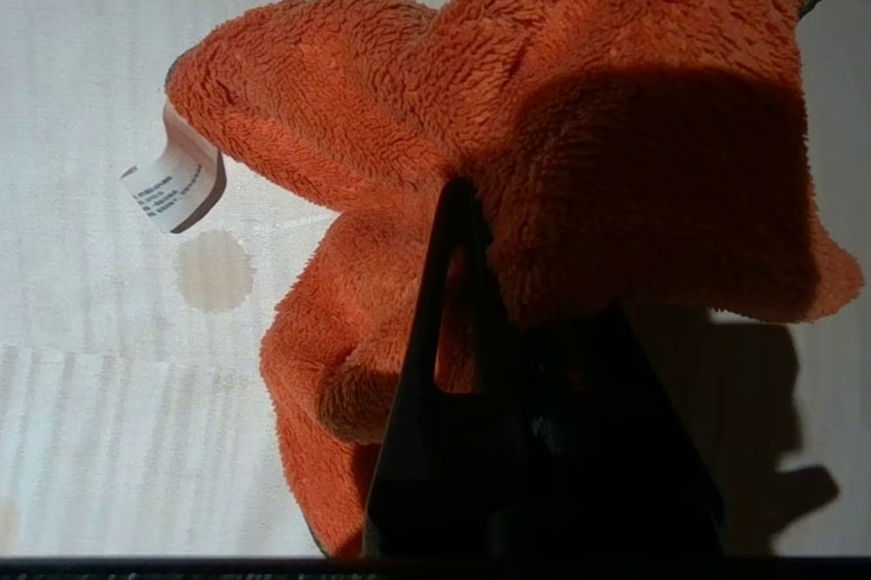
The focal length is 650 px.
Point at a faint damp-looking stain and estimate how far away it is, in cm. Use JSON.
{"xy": [214, 265], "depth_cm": 19.9}
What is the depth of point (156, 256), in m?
0.200
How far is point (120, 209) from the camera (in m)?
0.200
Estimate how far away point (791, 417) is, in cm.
19.8
